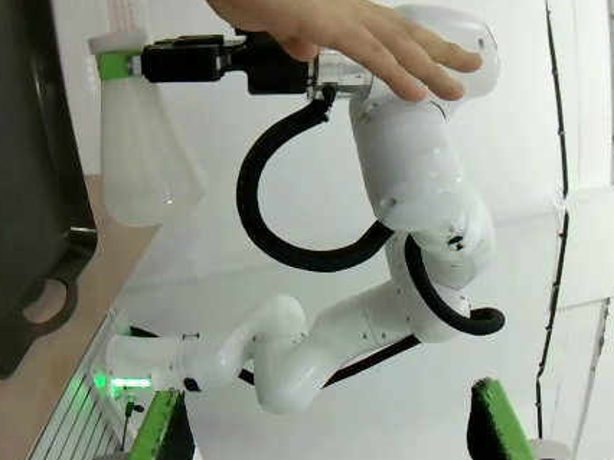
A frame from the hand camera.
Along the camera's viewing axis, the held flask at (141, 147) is 43.4 centimeters out.
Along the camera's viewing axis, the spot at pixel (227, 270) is 200.0 centimeters out.
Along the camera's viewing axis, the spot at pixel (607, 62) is 163.2 centimeters out.
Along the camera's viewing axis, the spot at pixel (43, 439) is 68.3 centimeters out.
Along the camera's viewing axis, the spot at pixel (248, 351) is 104.7 centimeters out.
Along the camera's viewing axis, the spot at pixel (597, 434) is 241.3 centimeters out.
